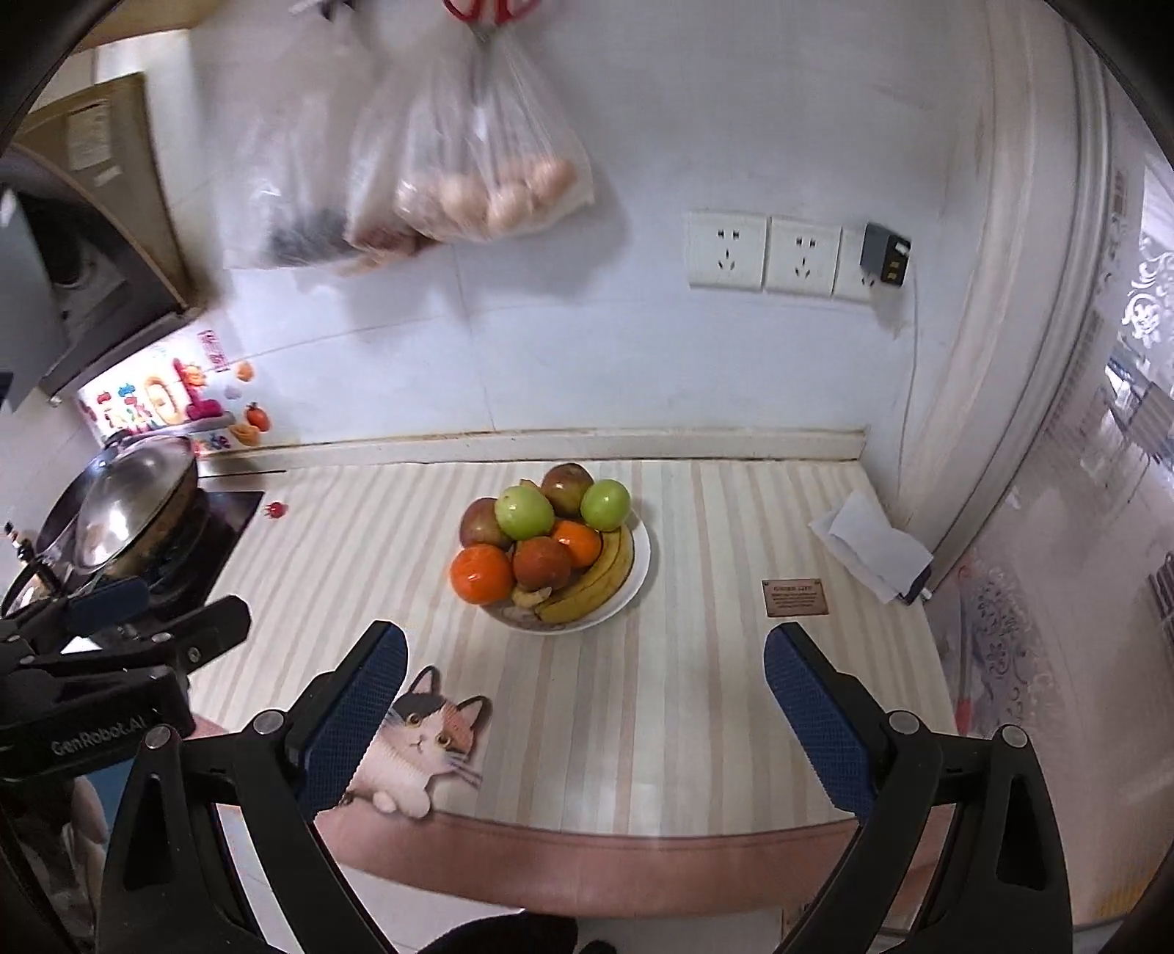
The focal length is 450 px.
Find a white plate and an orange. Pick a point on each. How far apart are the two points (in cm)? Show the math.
White plate: at (643, 562), depth ≈ 47.6 cm
Orange: at (480, 572), depth ≈ 42.7 cm
Difference in the image plane ≈ 16.3 cm
Depth difference = 47.6 - 42.7 = 4.9 cm
Total distance = sqrt(difference in the image plane^2 + depth difference^2) = sqrt(16.3^2 + 4.9^2) = 17.0 cm
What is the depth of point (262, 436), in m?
0.671
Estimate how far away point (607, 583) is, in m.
0.459
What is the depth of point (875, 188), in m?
0.328
